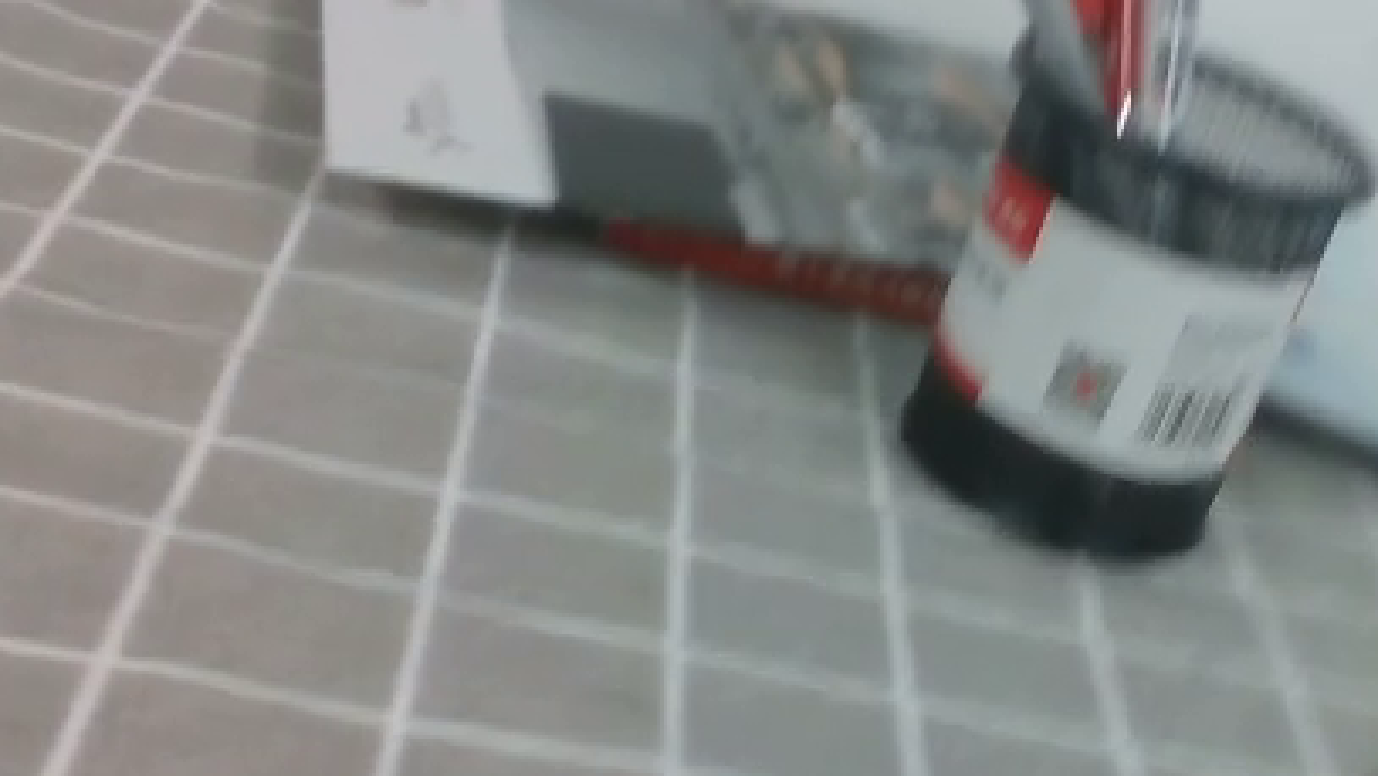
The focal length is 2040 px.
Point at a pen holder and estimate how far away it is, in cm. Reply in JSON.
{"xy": [1129, 282], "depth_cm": 45.8}
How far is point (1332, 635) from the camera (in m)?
0.499
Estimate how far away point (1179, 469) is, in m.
0.485
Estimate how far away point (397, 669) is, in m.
0.371
